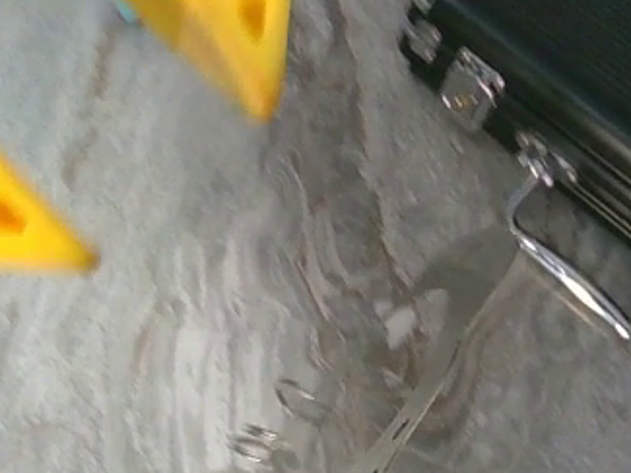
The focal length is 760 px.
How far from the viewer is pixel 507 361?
0.342m

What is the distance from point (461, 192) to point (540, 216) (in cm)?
4.2

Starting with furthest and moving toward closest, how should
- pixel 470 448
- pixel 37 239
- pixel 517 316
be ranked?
pixel 517 316 > pixel 470 448 > pixel 37 239

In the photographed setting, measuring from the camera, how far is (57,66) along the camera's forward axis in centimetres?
38.8

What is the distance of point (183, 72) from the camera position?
395mm

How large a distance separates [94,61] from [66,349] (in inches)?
6.09

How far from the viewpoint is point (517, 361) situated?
1.122 ft

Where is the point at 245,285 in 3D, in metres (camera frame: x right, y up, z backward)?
(-0.031, -0.023, -0.345)

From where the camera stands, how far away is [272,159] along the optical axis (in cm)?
37.7

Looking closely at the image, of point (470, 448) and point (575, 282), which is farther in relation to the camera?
point (575, 282)

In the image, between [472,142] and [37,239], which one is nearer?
[37,239]

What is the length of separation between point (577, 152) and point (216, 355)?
187 millimetres

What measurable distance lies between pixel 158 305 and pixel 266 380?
0.059 m

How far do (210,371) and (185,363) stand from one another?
0.037 feet

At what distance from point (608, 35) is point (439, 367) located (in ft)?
0.570

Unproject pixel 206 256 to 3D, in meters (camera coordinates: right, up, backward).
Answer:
(-0.050, -0.009, -0.349)

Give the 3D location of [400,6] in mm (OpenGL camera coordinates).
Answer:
(49, 131, -433)

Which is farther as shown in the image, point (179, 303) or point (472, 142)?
point (472, 142)

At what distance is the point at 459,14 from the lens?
13.83 inches

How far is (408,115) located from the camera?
0.398 m

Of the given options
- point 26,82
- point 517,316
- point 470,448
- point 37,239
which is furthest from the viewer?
point 26,82

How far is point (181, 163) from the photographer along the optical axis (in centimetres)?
37.0

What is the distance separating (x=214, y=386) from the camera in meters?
0.322
